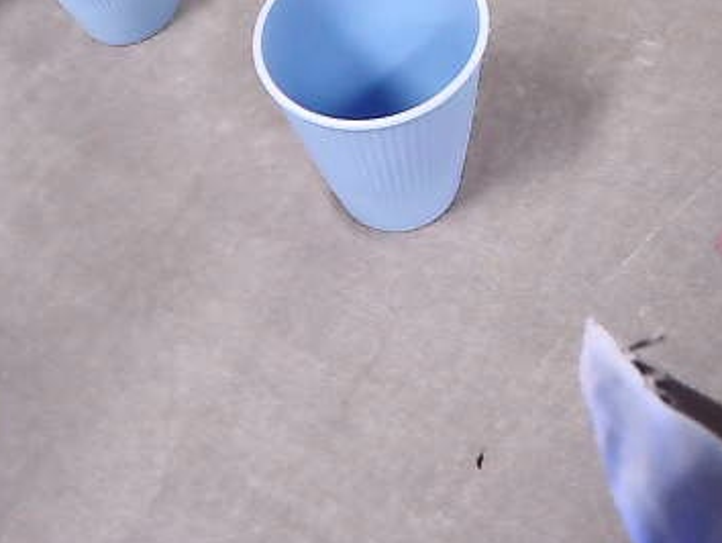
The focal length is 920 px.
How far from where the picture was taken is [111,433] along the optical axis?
0.384 m

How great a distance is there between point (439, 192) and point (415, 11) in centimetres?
7.4

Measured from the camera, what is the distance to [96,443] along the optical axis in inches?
15.07

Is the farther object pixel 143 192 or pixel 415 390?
pixel 143 192

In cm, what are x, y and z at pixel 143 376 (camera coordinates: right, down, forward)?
(-9.3, 4.5, 39.2)

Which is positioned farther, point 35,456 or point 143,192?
point 143,192

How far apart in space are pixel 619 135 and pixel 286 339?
169mm

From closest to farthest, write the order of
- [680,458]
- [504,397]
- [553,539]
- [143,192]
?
1. [680,458]
2. [553,539]
3. [504,397]
4. [143,192]

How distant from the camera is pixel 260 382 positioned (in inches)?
15.15

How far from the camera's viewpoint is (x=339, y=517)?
0.360 meters

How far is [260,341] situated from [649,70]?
0.693 feet

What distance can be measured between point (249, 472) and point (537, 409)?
115 millimetres

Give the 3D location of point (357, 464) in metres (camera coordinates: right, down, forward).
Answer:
(-0.002, 0.075, 0.367)

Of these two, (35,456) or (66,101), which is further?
(66,101)

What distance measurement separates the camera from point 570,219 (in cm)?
39.6

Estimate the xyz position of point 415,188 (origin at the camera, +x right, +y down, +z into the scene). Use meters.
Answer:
(0.021, -0.032, 0.361)

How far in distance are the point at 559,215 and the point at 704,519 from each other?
0.314 meters

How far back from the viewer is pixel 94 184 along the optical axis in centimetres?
43.4

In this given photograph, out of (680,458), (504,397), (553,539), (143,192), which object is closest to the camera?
(680,458)

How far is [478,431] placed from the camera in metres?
0.366

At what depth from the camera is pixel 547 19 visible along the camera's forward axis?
0.437 m

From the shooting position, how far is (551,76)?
42.4 cm

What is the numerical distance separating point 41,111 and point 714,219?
31.9 centimetres
